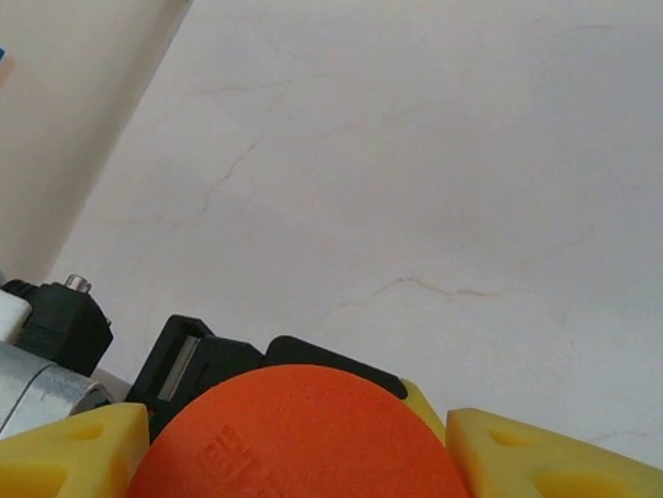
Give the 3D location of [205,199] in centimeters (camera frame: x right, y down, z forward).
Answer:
(-12.4, -4.8, 55.0)

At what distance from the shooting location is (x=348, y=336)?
0.430 metres

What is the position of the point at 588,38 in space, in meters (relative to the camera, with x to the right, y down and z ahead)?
(0.185, -0.153, 0.419)

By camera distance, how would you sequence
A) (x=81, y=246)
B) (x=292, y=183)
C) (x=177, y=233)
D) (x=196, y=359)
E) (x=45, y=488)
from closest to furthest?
(x=45, y=488), (x=196, y=359), (x=292, y=183), (x=177, y=233), (x=81, y=246)

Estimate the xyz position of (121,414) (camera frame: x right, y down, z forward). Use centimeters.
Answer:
(-3.2, 2.5, 8.4)

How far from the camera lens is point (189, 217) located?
0.552 m

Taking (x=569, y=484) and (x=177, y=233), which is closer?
(x=569, y=484)

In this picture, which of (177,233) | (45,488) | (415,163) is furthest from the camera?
(177,233)

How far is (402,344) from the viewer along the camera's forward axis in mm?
409

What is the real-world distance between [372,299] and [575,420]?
0.155 m

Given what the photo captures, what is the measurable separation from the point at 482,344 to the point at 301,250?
16.7 cm

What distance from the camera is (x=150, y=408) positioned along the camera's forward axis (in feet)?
0.521

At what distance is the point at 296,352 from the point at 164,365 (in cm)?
4.0

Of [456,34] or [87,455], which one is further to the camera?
[456,34]

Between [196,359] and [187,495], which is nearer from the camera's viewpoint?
[187,495]

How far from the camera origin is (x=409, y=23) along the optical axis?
502 mm

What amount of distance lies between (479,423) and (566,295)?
0.309m

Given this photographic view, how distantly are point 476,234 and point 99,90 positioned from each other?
51.6 cm

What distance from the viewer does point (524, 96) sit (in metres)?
0.428

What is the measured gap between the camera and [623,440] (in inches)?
13.00

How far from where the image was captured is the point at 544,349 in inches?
14.34

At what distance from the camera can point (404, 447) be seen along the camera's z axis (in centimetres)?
8.1

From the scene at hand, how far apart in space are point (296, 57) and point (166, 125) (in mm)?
169
